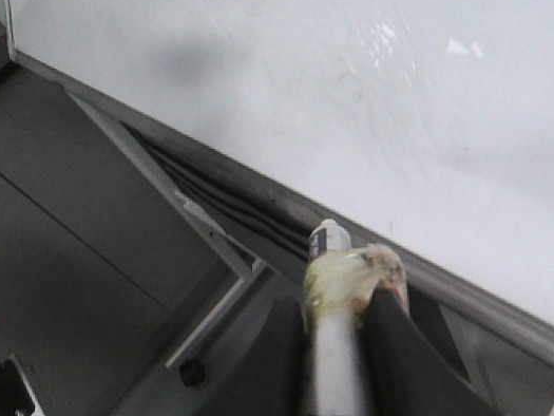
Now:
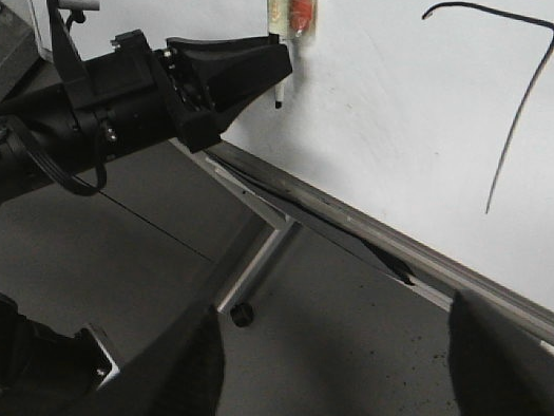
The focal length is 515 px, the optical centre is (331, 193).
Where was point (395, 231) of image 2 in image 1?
[402, 249]
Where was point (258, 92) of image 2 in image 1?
moved
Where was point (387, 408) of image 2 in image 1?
out of view
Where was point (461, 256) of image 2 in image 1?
[487, 279]
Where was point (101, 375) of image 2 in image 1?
out of view
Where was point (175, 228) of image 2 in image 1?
[131, 267]
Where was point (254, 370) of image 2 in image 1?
out of view
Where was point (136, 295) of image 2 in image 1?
[76, 338]
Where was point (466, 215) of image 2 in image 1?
[499, 227]
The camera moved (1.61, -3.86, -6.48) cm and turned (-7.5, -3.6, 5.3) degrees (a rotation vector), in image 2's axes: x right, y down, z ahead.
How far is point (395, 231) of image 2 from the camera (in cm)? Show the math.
Match in image 1: (402, 249)
Lens distortion: small
With the camera's turn undone = (402, 249) rotated by (7.5, 3.6, -5.3) degrees = (437, 173)
Parallax in y = 173 - 231 = -58 px
Pixels from centre = 173 - 193 = -20 px
Depth = (focal length * move down - pixels from centre * move ahead) / parallax = (515 * (-3.86) - (-20) * (-6.48)) / (-58) = (-1987.9 - 129.6) / (-58) = -2117.5 / (-58) = 36.5 cm
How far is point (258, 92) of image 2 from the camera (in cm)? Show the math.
Match in image 1: it moved, so can't triangulate
Estimated depth ~ 36.2 cm
